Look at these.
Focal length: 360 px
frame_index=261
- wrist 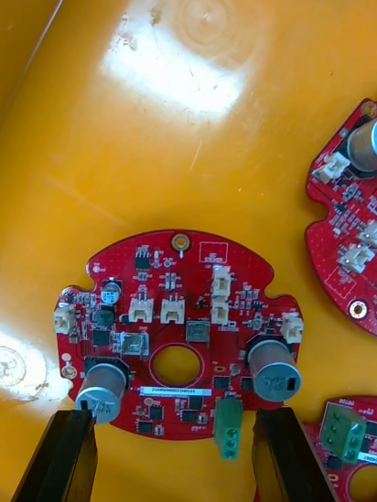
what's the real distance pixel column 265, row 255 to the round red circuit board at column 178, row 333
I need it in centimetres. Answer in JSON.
{"value_cm": 4.4}
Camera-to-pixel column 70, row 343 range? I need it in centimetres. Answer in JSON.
{"value_cm": 13.4}
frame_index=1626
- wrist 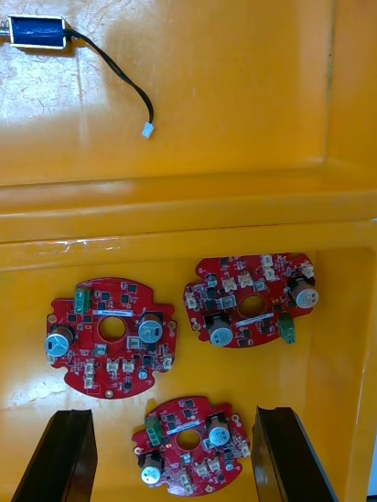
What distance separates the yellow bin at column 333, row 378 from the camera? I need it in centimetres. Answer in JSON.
{"value_cm": 24.7}
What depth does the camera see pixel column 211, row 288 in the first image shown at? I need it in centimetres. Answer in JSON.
{"value_cm": 12.5}
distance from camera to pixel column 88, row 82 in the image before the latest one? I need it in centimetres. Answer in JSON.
{"value_cm": 12.8}
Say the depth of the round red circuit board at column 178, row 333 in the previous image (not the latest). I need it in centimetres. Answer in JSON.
{"value_cm": 13.3}
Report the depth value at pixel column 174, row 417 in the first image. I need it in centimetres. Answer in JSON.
{"value_cm": 14.6}
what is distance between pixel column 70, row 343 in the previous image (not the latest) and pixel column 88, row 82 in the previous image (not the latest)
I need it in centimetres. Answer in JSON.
{"value_cm": 9.6}
